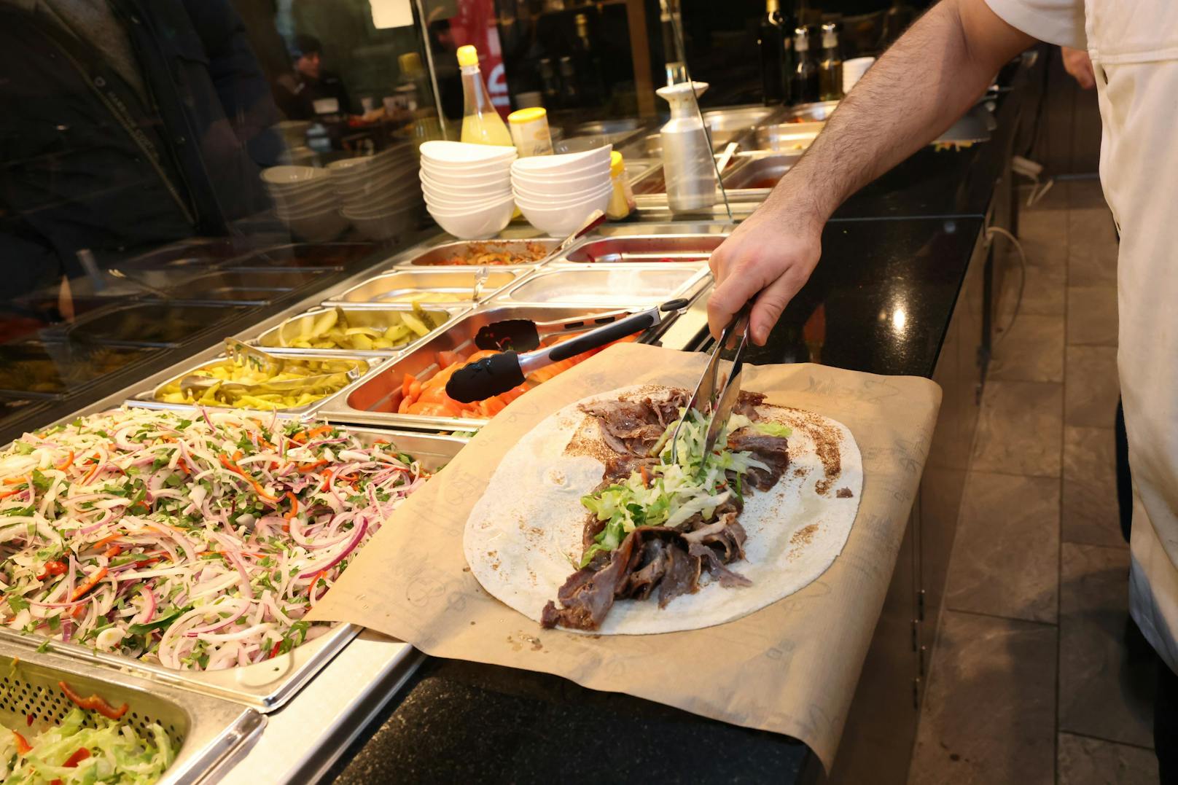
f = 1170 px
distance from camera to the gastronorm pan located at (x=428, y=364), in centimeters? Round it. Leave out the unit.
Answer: 117
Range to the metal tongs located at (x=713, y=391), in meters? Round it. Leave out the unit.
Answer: 0.89
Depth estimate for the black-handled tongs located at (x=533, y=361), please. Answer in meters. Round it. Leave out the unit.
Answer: 0.96
